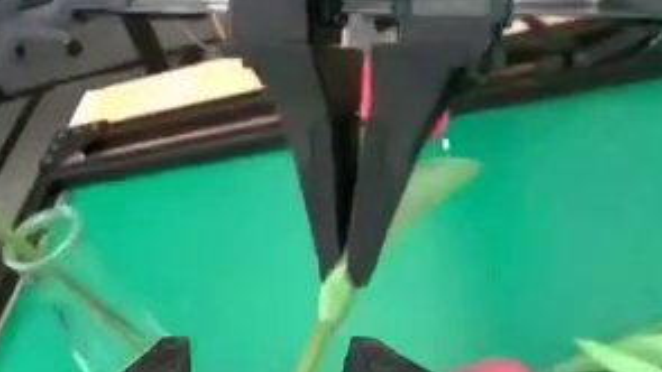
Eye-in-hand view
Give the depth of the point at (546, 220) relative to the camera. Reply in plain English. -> I'd say 478 mm.
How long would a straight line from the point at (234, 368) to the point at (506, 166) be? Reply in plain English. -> Around 229 mm, point to point.
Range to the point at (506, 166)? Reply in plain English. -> Looks like 522 mm.
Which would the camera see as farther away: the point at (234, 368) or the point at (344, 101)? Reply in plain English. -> It's the point at (234, 368).
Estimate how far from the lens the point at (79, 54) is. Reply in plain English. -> It's about 2886 mm away.
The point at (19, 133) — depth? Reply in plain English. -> Close to 2566 mm.
